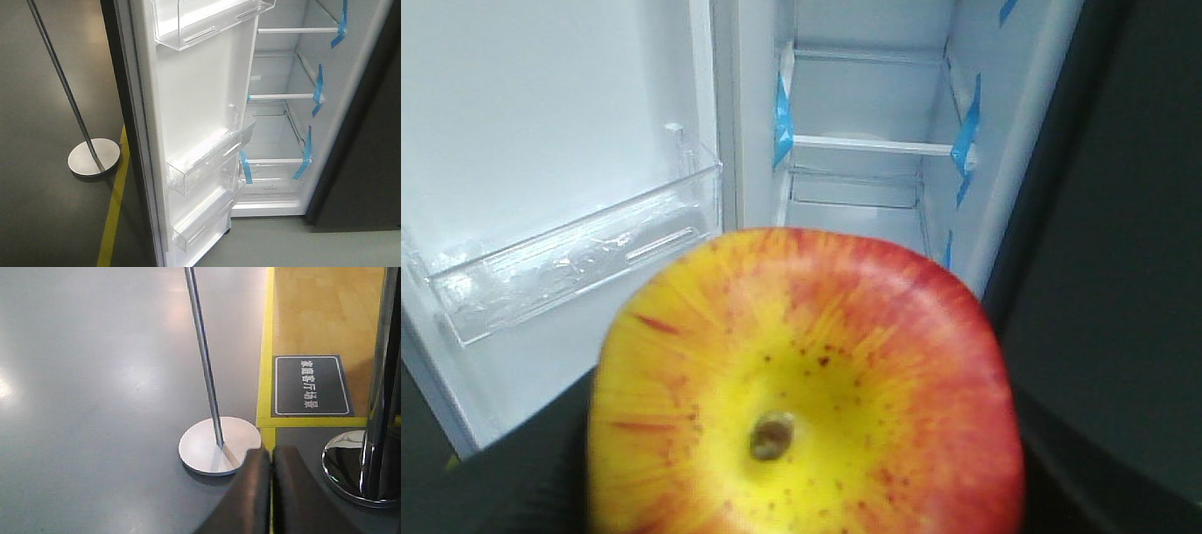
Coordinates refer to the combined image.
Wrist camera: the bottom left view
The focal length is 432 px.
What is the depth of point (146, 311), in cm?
247.5
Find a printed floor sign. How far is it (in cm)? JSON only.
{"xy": [307, 386], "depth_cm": 177.3}
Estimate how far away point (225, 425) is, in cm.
150.3
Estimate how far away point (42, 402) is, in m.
1.748
